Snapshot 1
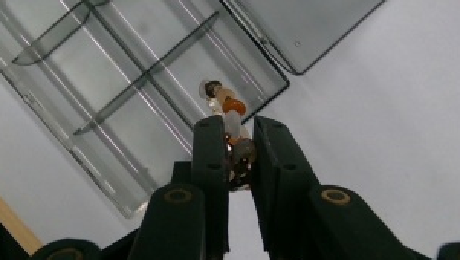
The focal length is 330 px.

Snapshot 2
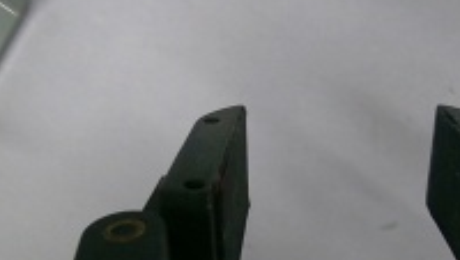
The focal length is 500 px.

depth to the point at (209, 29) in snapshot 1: 22.7cm.
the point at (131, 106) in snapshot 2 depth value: 16.3cm.
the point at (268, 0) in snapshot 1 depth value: 23.0cm.
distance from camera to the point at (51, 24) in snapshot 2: 16.6cm.
